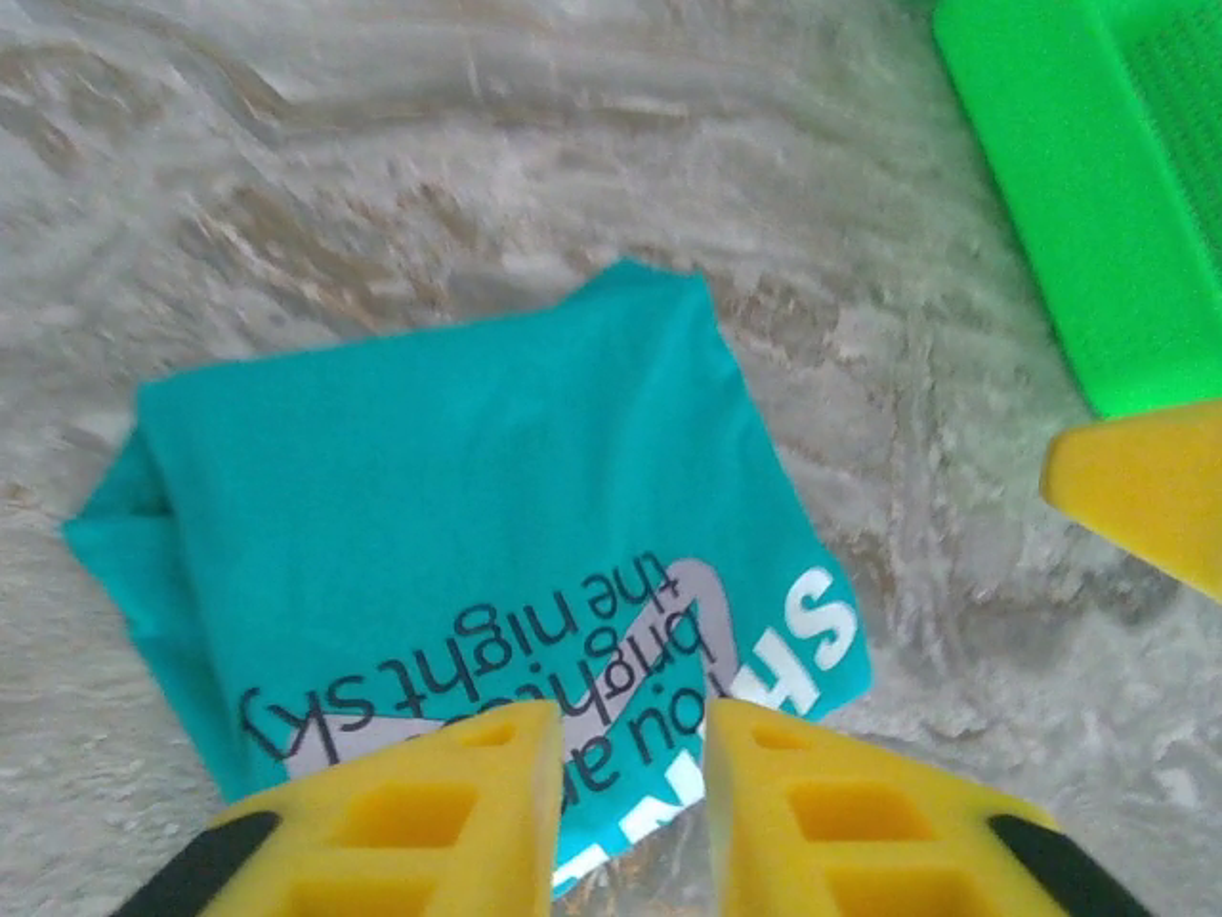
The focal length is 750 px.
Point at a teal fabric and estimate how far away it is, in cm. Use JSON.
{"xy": [358, 545], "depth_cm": 20.6}
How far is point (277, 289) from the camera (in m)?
0.256
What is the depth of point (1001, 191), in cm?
47.4
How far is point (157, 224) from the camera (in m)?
0.244
